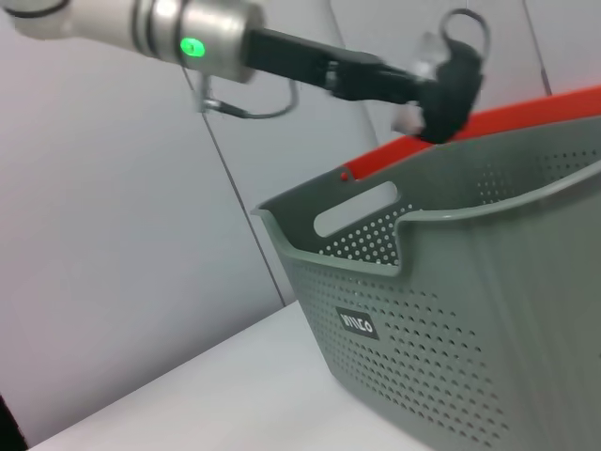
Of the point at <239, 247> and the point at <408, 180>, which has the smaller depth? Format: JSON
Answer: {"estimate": "point at <408, 180>"}
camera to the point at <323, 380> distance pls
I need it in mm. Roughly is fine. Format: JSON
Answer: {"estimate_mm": 582}
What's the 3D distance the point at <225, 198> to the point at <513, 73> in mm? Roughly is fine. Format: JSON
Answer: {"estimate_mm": 426}
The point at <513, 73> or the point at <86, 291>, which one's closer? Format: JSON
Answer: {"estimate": "point at <513, 73>"}
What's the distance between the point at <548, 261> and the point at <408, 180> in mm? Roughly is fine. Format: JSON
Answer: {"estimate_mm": 370}
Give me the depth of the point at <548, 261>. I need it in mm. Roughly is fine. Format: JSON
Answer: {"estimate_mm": 276}
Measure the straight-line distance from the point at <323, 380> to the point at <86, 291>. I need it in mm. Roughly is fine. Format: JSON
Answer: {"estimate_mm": 363}
